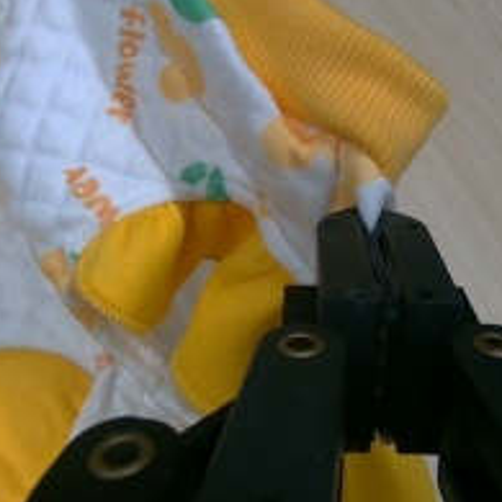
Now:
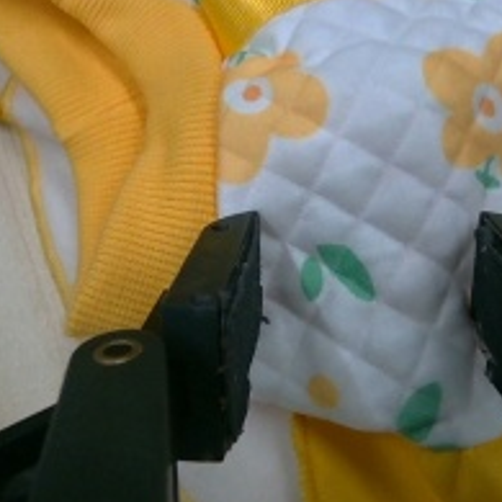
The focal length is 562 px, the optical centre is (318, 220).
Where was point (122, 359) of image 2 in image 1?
on the gripper
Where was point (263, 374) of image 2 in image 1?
out of view
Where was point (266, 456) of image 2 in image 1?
out of view
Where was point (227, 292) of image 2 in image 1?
on the gripper
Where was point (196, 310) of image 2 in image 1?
on the gripper
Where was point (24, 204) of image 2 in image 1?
out of view
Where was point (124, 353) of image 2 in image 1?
on the gripper
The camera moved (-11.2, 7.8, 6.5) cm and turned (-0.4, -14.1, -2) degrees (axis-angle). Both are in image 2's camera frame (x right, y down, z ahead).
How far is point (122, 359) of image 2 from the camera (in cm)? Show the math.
In image 1: it moves with the camera, so can't triangulate
Depth by eye ~ 6.4 cm
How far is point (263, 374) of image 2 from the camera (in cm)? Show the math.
In image 1: out of view, so can't triangulate
Depth by eye ~ 9.8 cm
